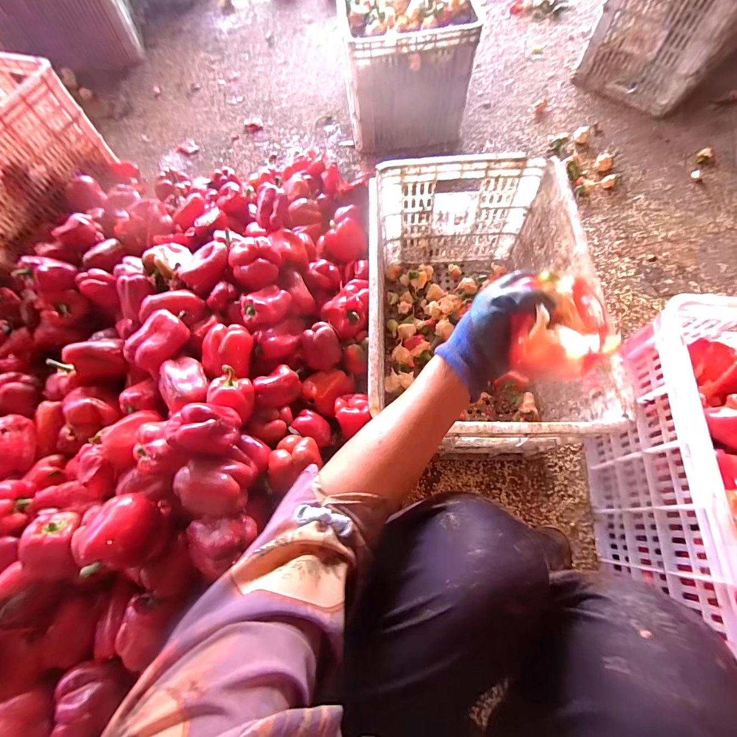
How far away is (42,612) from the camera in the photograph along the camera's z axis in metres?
0.552

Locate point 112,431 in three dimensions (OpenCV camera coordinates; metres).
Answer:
(-0.434, 0.107, 0.581)

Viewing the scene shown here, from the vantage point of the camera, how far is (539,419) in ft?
2.297

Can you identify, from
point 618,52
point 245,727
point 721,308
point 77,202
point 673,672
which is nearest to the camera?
point 245,727

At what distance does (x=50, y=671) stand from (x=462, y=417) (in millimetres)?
839

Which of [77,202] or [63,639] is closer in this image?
[63,639]

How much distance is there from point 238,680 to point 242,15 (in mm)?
2138

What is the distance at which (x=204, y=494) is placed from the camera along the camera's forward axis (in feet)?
1.673

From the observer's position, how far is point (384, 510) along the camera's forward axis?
0.302 m

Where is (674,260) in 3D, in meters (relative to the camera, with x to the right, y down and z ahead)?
(0.781, -0.274, 0.873)

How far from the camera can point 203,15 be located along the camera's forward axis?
1.448 meters

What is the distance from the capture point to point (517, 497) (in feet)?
2.231

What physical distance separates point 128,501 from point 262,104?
132.5cm

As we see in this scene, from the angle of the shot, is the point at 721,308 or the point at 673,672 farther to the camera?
the point at 721,308

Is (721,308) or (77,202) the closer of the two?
(721,308)

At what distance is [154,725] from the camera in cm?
15.7

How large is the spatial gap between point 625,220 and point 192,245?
1120 mm

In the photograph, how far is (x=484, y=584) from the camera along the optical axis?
0.817 feet

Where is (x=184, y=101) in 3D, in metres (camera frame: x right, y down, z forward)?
(-0.659, -0.957, 1.226)

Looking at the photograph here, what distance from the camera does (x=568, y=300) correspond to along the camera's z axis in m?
0.344

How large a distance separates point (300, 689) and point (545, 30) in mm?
1876

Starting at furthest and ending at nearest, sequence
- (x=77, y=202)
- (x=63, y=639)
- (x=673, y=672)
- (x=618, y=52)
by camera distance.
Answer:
(x=618, y=52)
(x=77, y=202)
(x=63, y=639)
(x=673, y=672)

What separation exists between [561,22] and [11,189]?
5.974 feet
